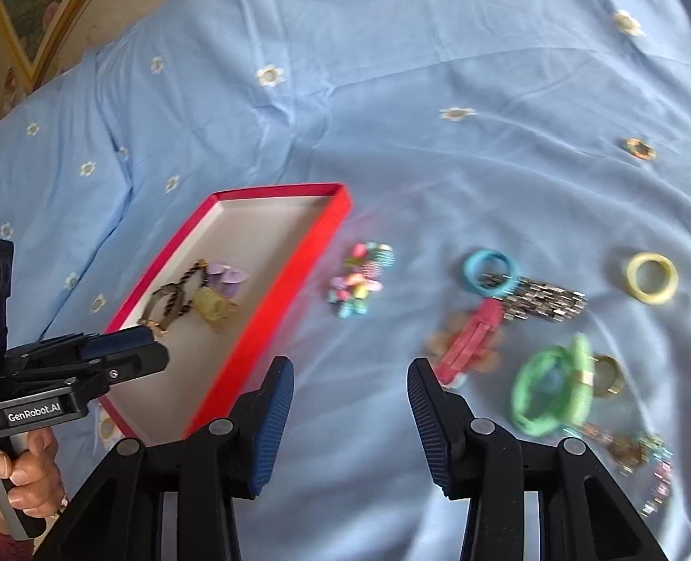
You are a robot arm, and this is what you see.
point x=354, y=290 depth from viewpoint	9.1in
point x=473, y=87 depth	13.8in
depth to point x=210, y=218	15.7in
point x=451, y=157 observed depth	10.8in
